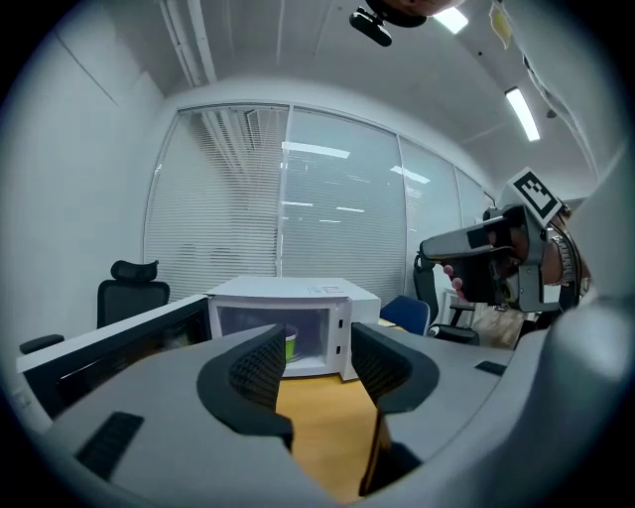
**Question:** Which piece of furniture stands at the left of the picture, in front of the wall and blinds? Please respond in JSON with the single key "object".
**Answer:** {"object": "black office chair"}

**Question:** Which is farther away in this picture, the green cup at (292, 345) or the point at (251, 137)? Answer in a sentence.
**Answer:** It's the point at (251, 137).

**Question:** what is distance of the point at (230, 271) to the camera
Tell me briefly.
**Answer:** About 38.8in.

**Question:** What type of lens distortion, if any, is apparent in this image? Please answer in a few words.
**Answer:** Strong fisheye distortion

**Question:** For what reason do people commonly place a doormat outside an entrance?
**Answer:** A doormat allows people to wipe dirt and moisture from their shoes before entering.

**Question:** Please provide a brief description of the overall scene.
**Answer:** A wide-angle view shows a gripper with two dark, textured fingers facing an open white microwave that has a green cup inside. At the right, a person's hand holds another gripper device bearing a black-and-white square marker. The setting appears to be an office with chairs, glass partitions with blinds, and ceiling lights.

